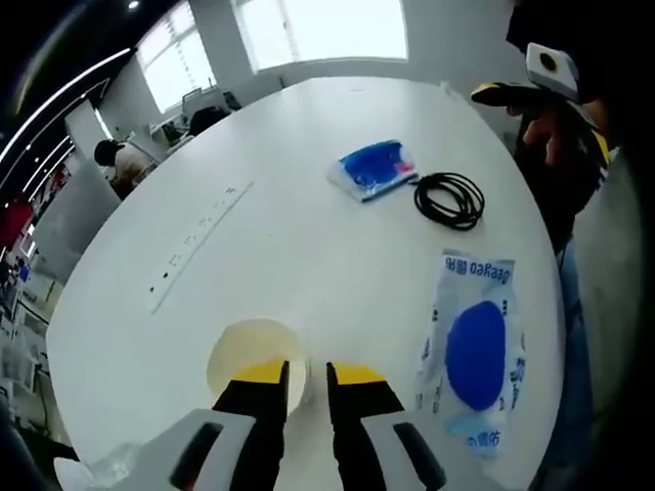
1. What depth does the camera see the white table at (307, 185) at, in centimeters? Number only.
35.4
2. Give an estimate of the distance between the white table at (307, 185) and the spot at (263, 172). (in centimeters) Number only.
12.3
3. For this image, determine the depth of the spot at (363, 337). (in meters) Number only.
0.200
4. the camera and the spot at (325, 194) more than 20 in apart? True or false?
False.
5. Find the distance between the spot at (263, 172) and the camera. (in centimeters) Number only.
41.3
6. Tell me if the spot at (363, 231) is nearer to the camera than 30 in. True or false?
True.
